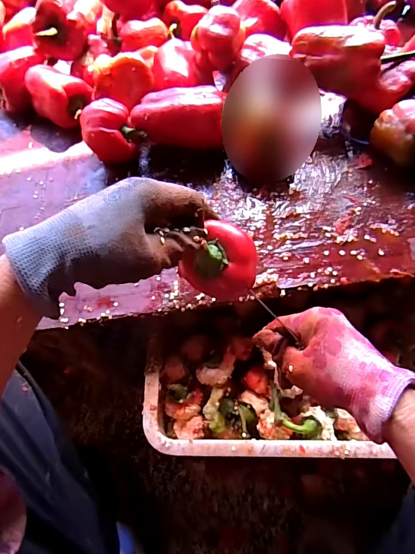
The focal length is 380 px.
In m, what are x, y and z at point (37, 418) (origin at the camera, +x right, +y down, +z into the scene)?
(-0.170, 0.141, 0.379)

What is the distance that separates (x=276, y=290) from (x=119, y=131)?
0.277 meters

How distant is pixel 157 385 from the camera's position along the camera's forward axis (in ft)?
1.460

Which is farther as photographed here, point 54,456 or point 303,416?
point 303,416

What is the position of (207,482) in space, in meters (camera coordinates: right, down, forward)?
(0.000, 0.351, 0.647)

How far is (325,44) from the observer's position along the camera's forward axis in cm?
47.1

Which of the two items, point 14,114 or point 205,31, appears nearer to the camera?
point 205,31

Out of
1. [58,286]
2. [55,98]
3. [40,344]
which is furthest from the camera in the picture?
[40,344]

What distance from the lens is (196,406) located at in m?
0.465

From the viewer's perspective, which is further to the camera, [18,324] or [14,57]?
[14,57]

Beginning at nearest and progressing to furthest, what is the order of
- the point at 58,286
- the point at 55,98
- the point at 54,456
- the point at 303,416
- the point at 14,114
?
the point at 58,286 → the point at 54,456 → the point at 303,416 → the point at 55,98 → the point at 14,114

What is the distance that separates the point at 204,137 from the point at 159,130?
59 millimetres

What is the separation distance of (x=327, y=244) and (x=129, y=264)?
288mm

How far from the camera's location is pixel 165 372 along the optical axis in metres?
0.466

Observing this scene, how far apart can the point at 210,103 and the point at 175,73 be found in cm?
9.3

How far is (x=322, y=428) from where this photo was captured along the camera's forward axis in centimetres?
42.6

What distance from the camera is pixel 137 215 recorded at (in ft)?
0.790

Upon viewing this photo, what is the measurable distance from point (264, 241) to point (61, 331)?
455 millimetres

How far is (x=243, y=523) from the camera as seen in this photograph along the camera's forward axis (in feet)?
2.037

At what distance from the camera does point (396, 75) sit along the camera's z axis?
478 millimetres

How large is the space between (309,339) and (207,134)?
0.290 meters

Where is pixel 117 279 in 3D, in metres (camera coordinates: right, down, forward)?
(-0.059, 0.002, 0.248)

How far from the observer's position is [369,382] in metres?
0.279
